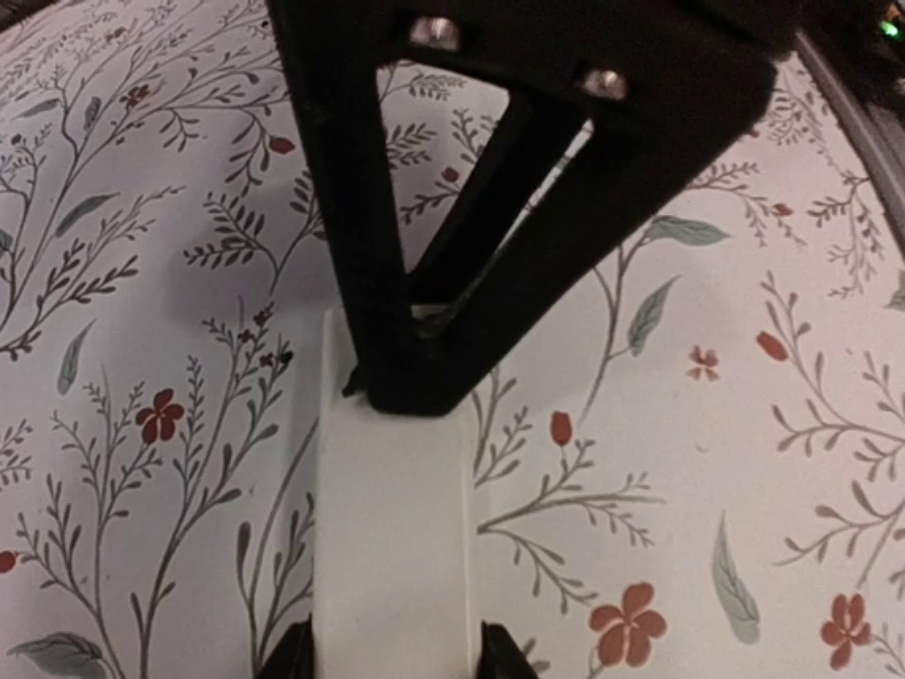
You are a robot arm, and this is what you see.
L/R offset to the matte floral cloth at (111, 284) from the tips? Left by 89mm
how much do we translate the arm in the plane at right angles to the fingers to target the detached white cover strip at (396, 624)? Left by 0mm / up by 15mm
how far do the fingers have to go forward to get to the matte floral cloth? 86mm
